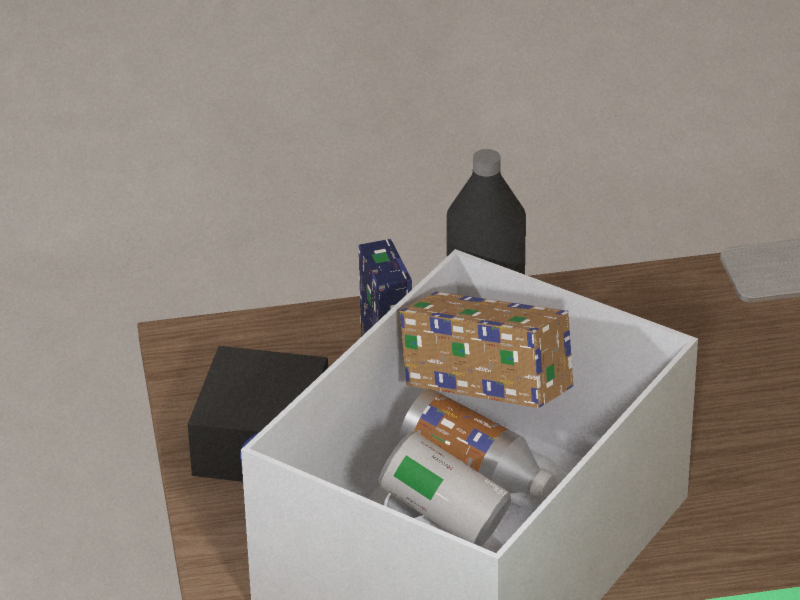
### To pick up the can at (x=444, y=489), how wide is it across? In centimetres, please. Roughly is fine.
6 centimeters.

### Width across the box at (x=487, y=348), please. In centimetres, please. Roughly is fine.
10 centimeters.

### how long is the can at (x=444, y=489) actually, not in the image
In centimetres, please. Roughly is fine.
13 centimeters.

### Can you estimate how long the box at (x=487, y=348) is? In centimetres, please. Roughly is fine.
18 centimeters.

